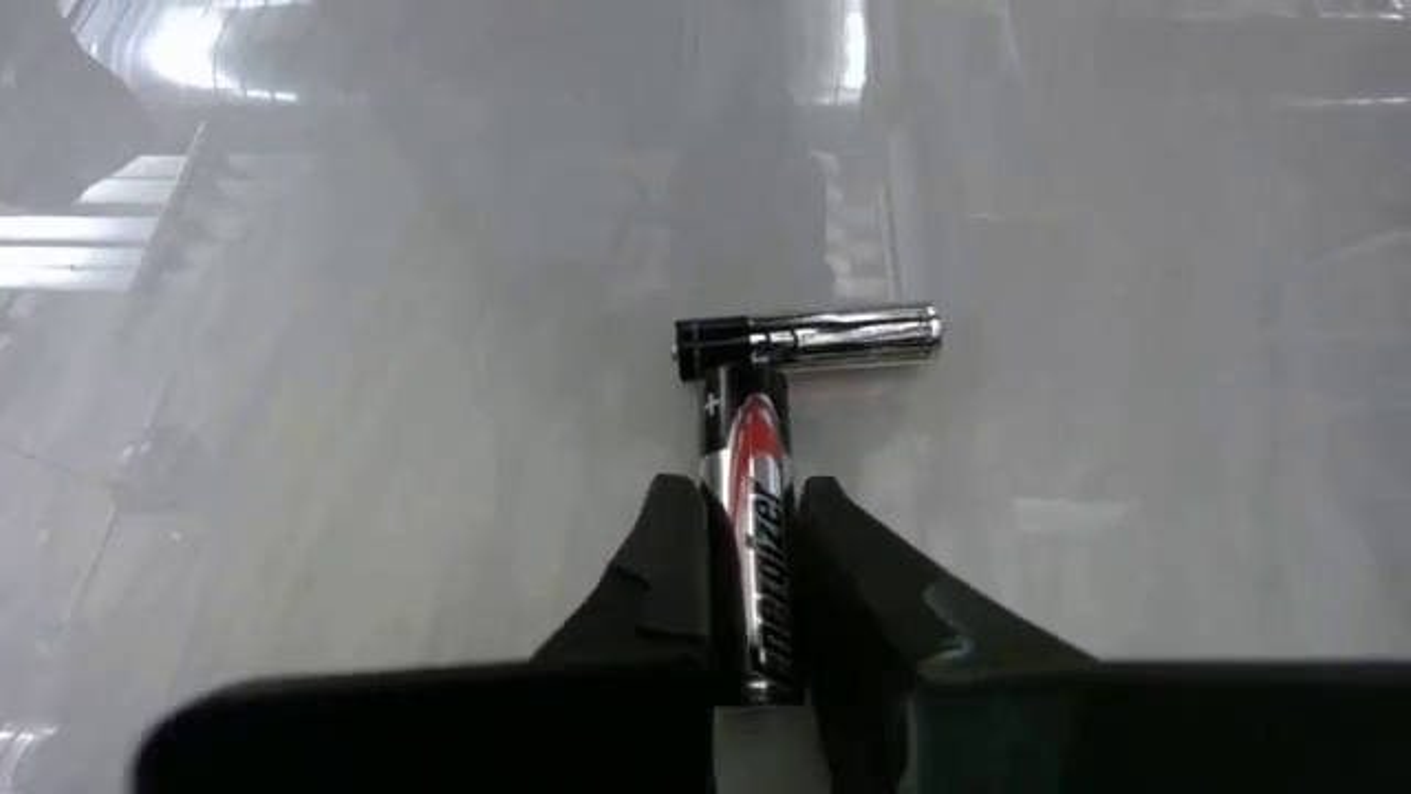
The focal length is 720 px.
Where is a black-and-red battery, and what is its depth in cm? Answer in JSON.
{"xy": [750, 490], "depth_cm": 9.4}
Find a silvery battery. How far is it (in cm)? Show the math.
Position in the image: (814, 342)
Edge pixels: (673, 351), (943, 331)
Span in pixels = sqrt((943 - 673)^2 + (351 - 331)^2) = 271 px
True span ≈ 4.5 cm
Distance = focal length * true span / span in pixels = 720 * 4.5 / 271 = 12.0 cm
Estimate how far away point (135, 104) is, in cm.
15.1
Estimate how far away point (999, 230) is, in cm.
13.1
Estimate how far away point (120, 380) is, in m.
0.124
